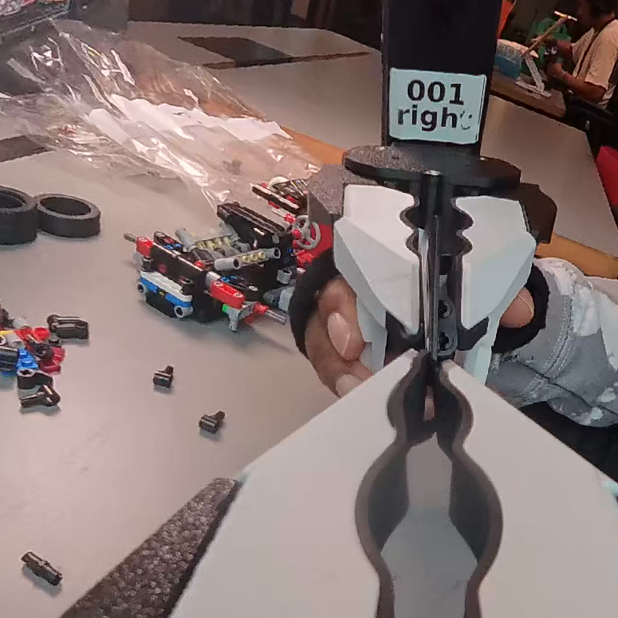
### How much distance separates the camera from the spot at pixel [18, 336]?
37.0 cm

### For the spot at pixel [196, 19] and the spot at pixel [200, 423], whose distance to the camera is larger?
the spot at pixel [196, 19]

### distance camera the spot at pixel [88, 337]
39.3 cm

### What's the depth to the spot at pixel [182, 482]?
30.3 cm

